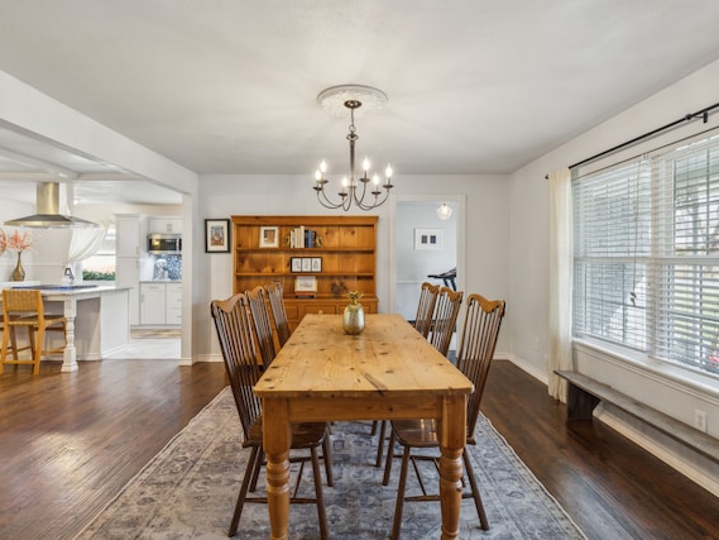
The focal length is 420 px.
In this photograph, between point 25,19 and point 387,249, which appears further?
point 387,249

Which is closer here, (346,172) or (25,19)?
(25,19)

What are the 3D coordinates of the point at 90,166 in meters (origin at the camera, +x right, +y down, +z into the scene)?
(-3.18, -1.22, 4.95)

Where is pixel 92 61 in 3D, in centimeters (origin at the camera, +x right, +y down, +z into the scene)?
(-148, -116, 233)

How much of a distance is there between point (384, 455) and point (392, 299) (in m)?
2.76

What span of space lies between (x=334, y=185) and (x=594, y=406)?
3645 mm

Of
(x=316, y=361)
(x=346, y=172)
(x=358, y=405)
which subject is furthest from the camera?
(x=346, y=172)

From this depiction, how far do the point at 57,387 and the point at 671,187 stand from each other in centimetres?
545

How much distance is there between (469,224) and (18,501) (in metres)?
4.85

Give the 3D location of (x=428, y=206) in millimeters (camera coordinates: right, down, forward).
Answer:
(1314, -1197, 8022)

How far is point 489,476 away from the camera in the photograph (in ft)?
7.99

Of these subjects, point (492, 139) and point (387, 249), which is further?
point (387, 249)

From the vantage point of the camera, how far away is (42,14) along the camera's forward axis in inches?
74.3

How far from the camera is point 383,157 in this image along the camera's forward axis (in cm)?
445

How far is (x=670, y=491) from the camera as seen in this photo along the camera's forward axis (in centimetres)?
229

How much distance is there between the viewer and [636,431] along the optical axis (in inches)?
115

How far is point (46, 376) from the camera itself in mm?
4553

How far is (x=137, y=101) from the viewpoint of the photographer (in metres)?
2.92

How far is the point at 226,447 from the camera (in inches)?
110

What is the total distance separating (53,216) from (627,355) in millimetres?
6376

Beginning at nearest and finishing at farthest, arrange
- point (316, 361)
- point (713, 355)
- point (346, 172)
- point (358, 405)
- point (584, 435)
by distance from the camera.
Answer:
1. point (358, 405)
2. point (316, 361)
3. point (713, 355)
4. point (584, 435)
5. point (346, 172)

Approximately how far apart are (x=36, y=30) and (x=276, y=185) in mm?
3359

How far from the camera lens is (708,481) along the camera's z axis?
232 centimetres
